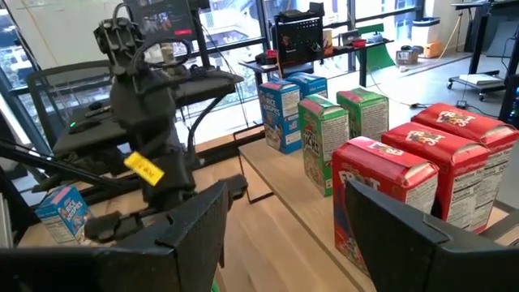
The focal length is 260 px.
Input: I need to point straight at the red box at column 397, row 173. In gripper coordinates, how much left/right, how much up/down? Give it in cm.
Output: Right by 8.6 cm; down by 2.9 cm.
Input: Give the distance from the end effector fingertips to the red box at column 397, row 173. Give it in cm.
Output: Roughly 11.9 cm.
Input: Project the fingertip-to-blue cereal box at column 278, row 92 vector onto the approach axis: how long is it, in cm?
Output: Roughly 34.9 cm.
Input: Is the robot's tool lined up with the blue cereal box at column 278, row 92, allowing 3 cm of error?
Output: Yep.
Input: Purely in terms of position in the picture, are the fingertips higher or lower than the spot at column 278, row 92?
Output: Lower.
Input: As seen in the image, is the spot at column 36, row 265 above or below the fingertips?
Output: Below.
